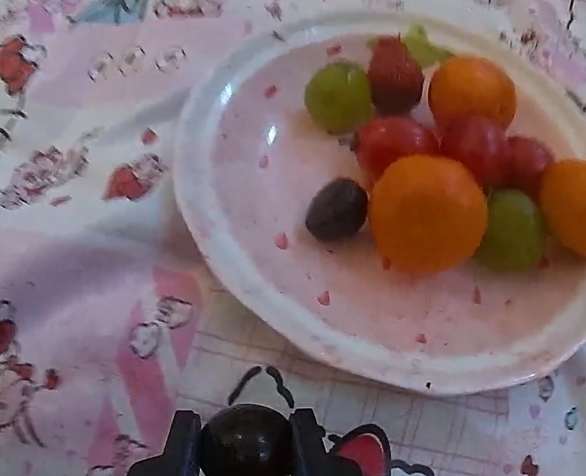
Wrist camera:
**Tell me if the spot at pixel 44,250 is beyond 30 centimeters from the camera.**
no

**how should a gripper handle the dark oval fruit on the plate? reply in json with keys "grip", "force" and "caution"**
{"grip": "pinch it gently from opposite sides", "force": "light", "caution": "avoid squashing it or bumping the orange fruit right next to it"}

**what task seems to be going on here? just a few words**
picking or placing small fruit

**Quick one: depth of the spot at pixel 106,418?**
approx. 13.9 centimeters

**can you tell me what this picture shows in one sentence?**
a plate of small orange, red, green and dark fruits sits on a pink and white patterned cloth, with a shiny dark round thing between black gripper fingers at the bottom.

